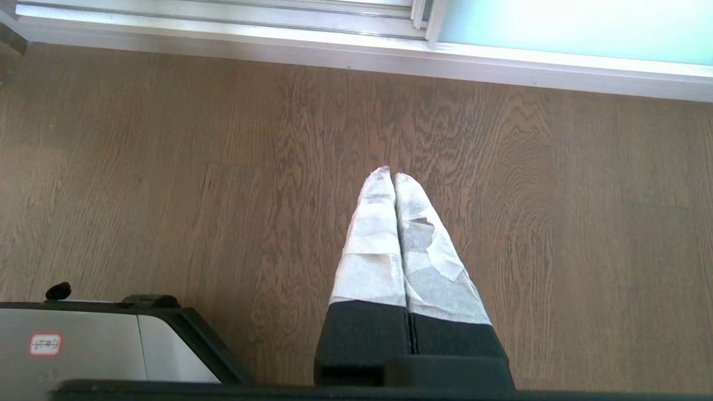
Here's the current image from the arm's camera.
(1) depth check: point 558,123 beyond the small red-edged label at 44,344? (Y/N)
Solution: Y.
(2) Range to point 693,53 in m?
Solution: Approximately 0.592 meters.
(3) Camera-to-point 330,199 range in m?
Solution: Approximately 0.648 meters.
(4) If I'm looking through this camera, how far away is point 679,174 in m?
Solution: Approximately 0.667 meters.
(5) Please tell me the depth of point 308,367 as seen from the camera. Measure in m.
Solution: Approximately 0.594 meters.
(6) What depth would a depth sensor at the camera report for point 115,221 in m?
Solution: Approximately 0.638 meters.
